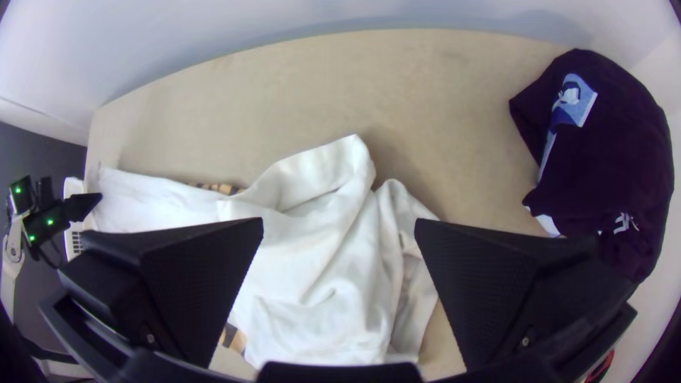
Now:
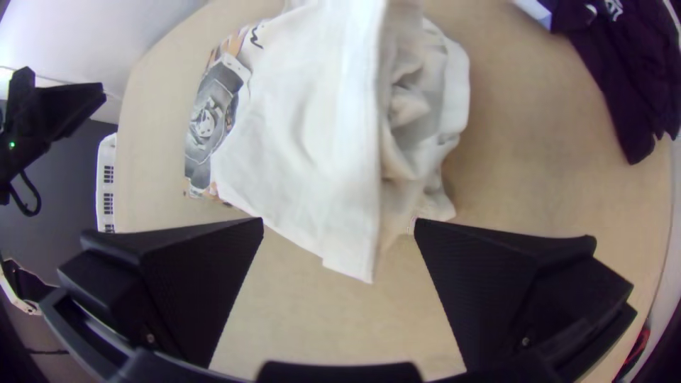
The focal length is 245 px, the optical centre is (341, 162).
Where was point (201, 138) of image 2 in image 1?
hidden
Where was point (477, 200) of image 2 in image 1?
[443, 358]
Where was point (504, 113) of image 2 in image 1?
hidden
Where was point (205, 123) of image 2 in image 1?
hidden
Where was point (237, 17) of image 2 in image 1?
[209, 120]
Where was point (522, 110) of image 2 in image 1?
hidden
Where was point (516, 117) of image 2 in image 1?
hidden
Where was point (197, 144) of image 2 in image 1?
hidden
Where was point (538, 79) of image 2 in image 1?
hidden
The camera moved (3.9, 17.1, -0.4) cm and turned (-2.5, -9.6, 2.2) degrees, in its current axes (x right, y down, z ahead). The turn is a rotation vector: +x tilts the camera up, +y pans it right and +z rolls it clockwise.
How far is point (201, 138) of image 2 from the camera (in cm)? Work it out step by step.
Match in image 1: hidden, so can't triangulate
Estimated depth ≈ 23.2 cm
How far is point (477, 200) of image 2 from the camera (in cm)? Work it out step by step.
Match in image 1: (443, 358)
Lens distortion: too large to triangulate
Estimated depth ≈ 17.5 cm
